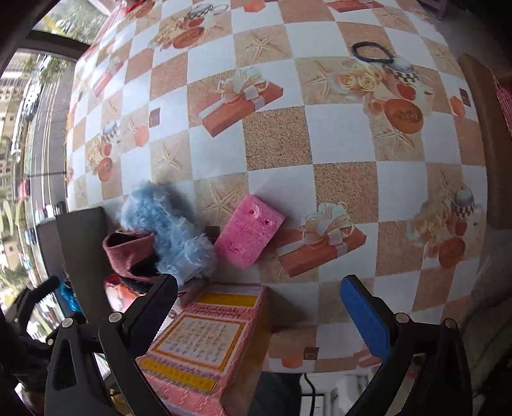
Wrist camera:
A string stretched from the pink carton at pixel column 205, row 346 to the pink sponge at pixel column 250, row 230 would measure 11.1 cm.
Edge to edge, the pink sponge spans 4.3 cm.
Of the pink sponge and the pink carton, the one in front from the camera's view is the pink carton.
